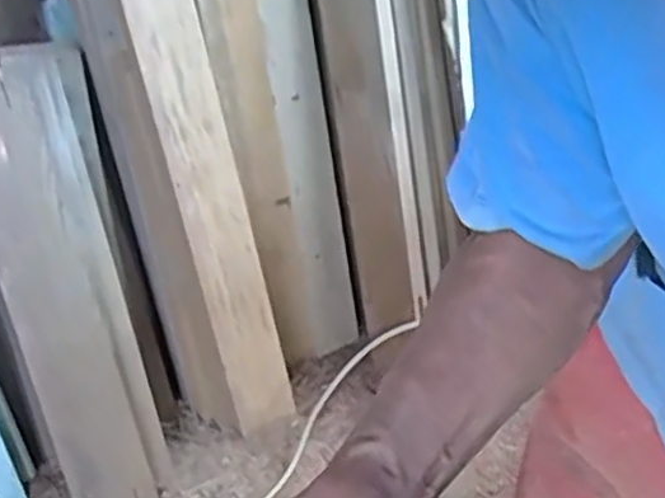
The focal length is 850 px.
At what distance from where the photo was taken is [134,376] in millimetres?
1423

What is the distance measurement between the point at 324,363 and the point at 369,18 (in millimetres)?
641

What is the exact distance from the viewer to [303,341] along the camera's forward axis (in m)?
1.553

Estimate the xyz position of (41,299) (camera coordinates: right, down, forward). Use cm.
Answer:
(-44.9, 7.7, 131.3)

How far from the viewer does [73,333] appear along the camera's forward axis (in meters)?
1.346

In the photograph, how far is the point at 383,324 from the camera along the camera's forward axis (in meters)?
1.432

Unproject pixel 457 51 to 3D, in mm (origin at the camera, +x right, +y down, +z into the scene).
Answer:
(194, -309, 1333)

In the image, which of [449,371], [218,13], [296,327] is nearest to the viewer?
[449,371]

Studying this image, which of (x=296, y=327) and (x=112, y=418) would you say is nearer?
(x=112, y=418)

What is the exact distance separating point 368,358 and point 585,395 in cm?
84.3

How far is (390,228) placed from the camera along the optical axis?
4.602 feet

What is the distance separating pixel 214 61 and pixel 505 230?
0.964 metres

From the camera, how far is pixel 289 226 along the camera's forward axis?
4.987 ft

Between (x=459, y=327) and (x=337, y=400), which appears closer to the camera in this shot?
(x=459, y=327)

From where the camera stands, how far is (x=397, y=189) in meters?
1.378

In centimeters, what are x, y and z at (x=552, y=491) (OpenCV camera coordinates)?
(16.8, 18.5, 65.2)

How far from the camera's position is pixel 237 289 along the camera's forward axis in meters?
1.414

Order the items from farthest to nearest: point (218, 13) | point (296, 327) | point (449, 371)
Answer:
point (296, 327) → point (218, 13) → point (449, 371)

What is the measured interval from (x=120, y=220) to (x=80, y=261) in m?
0.105

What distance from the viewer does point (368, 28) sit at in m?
1.304

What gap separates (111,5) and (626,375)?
3.540 feet

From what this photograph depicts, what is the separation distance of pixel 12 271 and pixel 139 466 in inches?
14.12

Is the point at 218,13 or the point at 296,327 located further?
the point at 296,327
